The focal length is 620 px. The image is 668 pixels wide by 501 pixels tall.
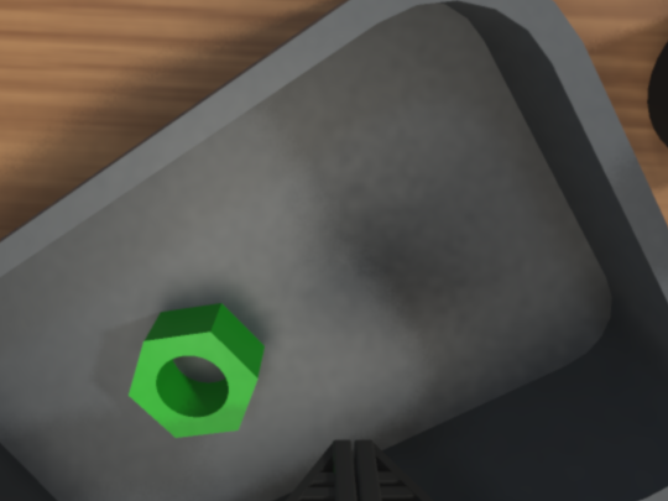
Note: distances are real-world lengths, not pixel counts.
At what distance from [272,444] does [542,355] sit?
10.3 cm

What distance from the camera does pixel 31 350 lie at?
220 mm

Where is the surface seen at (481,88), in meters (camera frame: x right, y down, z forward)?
(0.043, -0.047, 0.185)

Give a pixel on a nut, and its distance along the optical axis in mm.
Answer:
(184, 393), 215 mm

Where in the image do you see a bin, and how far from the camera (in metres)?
(372,285), 0.209 metres

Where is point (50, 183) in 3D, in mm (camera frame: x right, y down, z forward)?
(-93, -22, 200)

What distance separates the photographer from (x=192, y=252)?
8.08 inches

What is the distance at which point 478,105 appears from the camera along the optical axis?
0.187 metres

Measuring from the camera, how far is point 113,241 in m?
0.204

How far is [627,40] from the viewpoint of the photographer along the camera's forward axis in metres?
0.183

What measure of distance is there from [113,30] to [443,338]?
14.5 centimetres

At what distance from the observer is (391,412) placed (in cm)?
22.8

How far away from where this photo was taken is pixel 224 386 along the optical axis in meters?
0.218

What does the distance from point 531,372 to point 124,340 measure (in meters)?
0.144

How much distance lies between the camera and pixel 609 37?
18.2cm
